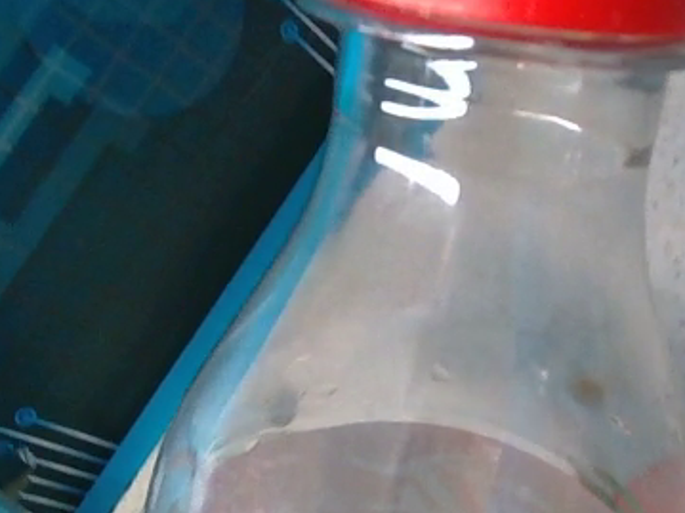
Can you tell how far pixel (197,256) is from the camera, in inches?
~29 in
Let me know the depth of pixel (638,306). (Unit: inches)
~3 in
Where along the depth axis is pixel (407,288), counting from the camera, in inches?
~3 in
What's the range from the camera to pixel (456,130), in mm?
~65 mm
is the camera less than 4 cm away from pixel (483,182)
No
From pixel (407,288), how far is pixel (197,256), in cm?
~68 cm
